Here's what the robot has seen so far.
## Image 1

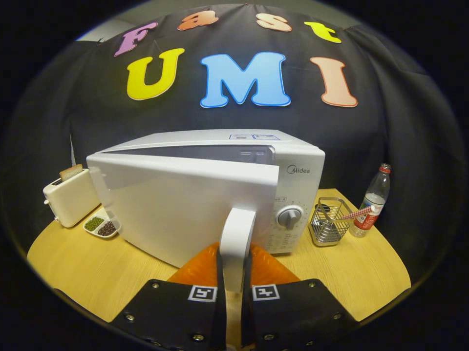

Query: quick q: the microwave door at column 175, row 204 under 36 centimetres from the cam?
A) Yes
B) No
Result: A) Yes
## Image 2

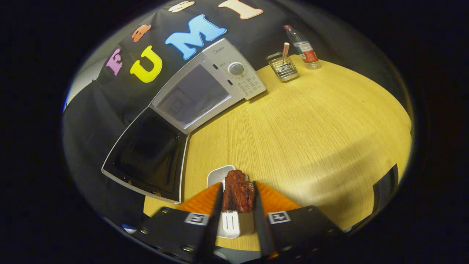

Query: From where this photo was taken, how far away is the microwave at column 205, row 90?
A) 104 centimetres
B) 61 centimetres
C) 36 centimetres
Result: C) 36 centimetres
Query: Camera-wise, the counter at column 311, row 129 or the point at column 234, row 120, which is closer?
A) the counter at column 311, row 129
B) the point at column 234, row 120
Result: A) the counter at column 311, row 129
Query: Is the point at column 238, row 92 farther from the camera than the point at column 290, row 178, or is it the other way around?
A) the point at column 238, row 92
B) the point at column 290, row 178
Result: A) the point at column 238, row 92
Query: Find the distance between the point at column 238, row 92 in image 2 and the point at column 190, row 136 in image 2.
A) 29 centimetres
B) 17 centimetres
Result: A) 29 centimetres
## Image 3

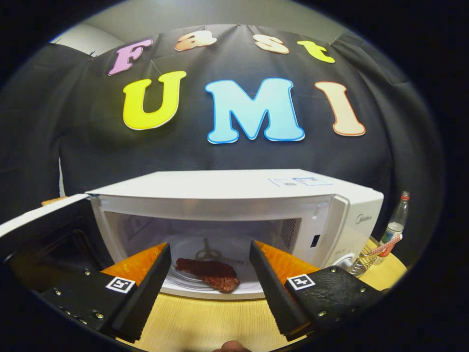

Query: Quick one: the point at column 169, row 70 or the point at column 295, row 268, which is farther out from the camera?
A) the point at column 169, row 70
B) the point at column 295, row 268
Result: A) the point at column 169, row 70
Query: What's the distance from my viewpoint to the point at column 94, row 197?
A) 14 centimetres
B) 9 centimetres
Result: A) 14 centimetres
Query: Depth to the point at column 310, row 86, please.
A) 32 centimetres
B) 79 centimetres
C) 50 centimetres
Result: C) 50 centimetres
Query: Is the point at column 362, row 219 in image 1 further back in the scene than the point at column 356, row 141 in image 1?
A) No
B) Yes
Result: A) No
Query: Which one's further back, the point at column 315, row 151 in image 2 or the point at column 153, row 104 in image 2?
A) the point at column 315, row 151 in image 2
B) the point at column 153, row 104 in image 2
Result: B) the point at column 153, row 104 in image 2
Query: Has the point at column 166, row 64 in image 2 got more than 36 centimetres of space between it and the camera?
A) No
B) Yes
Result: B) Yes
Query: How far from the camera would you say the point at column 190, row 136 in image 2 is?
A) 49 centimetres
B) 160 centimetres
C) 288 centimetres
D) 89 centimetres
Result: A) 49 centimetres
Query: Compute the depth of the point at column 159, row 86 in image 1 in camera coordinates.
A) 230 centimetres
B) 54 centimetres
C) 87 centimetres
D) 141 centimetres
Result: B) 54 centimetres
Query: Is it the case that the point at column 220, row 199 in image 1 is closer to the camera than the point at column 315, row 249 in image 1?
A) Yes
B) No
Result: A) Yes
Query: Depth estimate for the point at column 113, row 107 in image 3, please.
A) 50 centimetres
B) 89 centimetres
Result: A) 50 centimetres
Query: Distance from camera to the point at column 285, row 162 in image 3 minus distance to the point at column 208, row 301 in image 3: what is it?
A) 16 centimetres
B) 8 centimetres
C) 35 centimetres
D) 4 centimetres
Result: C) 35 centimetres
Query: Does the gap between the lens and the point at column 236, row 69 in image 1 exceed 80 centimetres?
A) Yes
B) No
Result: B) No
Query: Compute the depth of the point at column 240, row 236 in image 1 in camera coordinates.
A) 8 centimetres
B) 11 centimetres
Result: B) 11 centimetres
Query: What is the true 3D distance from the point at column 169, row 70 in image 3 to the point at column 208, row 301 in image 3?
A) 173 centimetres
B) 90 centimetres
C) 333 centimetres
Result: B) 90 centimetres
